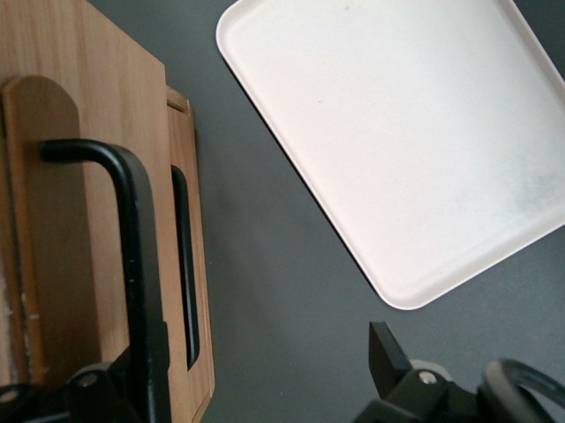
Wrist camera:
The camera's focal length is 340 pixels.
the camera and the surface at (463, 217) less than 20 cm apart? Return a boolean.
false

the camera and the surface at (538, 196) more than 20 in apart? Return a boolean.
false

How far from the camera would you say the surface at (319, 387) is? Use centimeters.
39.6 cm from the camera.

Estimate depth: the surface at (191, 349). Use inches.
It's 10.2 in away.

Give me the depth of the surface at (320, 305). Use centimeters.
About 38.7 cm.

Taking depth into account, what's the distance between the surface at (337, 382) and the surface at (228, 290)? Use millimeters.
~166 mm

